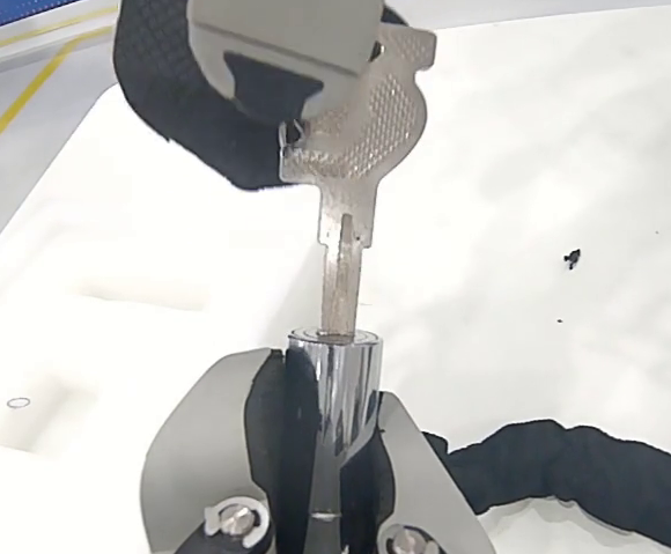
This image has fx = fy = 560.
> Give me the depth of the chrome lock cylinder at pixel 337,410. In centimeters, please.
9.8 centimeters
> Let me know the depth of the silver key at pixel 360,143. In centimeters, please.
10.6 centimeters
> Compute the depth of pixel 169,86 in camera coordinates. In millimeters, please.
105 millimeters
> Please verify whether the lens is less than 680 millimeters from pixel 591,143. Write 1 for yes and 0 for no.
1
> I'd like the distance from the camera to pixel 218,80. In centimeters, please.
8.8 centimeters
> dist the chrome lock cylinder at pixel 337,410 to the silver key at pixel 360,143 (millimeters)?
48 millimeters
